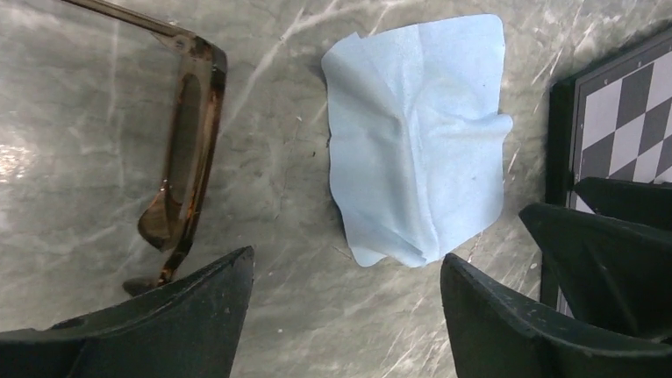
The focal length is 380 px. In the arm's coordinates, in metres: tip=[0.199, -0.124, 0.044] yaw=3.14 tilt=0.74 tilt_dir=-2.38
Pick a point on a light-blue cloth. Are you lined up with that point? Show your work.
Light-blue cloth: at (420, 129)
Spot straight below the gripper: (304, 223)
Error right in the image ~ 0.064 m
Error up in the image ~ 0.039 m
Image right, in the arm's axes = (cos(yaw), sin(yaw)) = (cos(3.14), sin(3.14)) = (-1.000, 0.002)
Image up, in the arm's axes = (-sin(yaw), cos(yaw)) = (-0.002, -1.000)
Move = error right * image right + error up * image up = 0.064 * (-1.000, 0.002) + 0.039 * (-0.002, -1.000) = (-0.064, -0.039) m
Goal = tip + move = (0.199, -0.124) + (-0.064, -0.039) = (0.135, -0.163) m
Distance to move = sqrt((-0.064)**2 + (-0.039)**2) = 0.075 m
Lined up (within 0.02 m)? 0.075 >= 0.02, so no
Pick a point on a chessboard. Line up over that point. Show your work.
Chessboard: at (642, 111)
Spot straight below the gripper: (304, 223)
Error right in the image ~ 0.248 m
Error up in the image ~ 0.038 m
Image right, in the arm's axes = (cos(yaw), sin(yaw)) = (cos(3.14), sin(3.14)) = (-1.000, 0.002)
Image up, in the arm's axes = (-sin(yaw), cos(yaw)) = (-0.002, -1.000)
Move = error right * image right + error up * image up = 0.248 * (-1.000, 0.002) + 0.038 * (-0.002, -1.000) = (-0.248, -0.038) m
Goal = tip + move = (0.199, -0.124) + (-0.248, -0.038) = (-0.049, -0.162) m
Distance to move = sqrt((-0.248)**2 + (-0.038)**2) = 0.251 m
Lined up before the move (within 0.02 m)? 0.251 >= 0.02, so no
